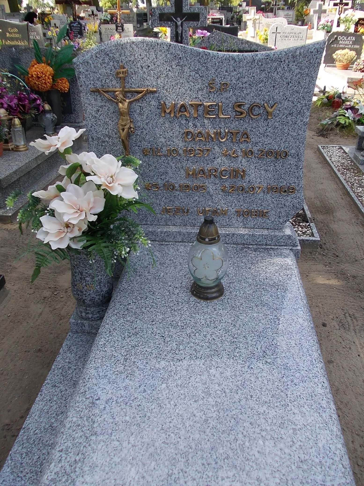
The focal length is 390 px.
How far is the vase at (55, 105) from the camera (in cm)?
397.1
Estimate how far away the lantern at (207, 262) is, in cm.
131.6
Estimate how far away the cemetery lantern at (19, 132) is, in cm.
329.6
